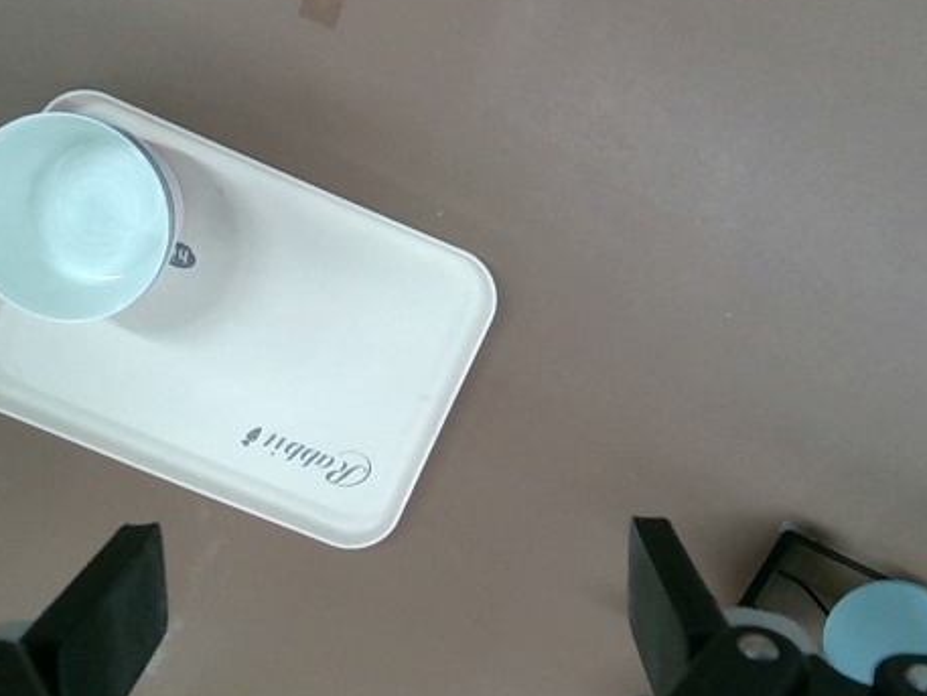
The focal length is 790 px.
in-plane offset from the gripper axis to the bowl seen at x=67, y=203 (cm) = left: 22.3; up: 5.5
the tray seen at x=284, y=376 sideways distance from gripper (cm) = left: 9.9
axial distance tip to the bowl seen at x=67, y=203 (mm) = 317
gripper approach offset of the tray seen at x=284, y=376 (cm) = 34.6
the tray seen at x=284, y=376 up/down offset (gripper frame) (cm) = down: 5.9
